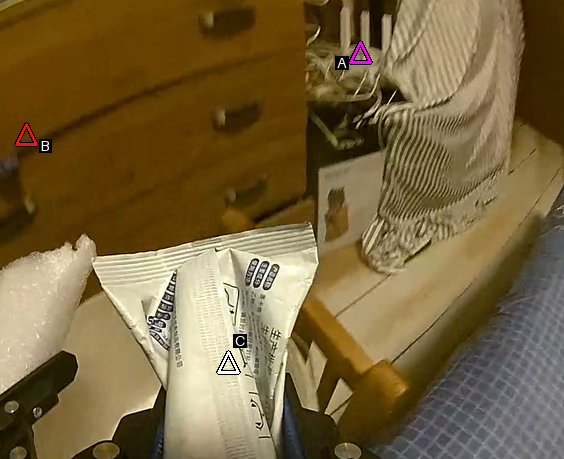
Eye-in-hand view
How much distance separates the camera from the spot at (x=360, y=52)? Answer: 95.9 cm
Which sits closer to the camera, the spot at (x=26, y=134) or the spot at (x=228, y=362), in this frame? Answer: The spot at (x=228, y=362)
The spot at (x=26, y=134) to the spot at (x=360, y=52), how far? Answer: 90.9 cm
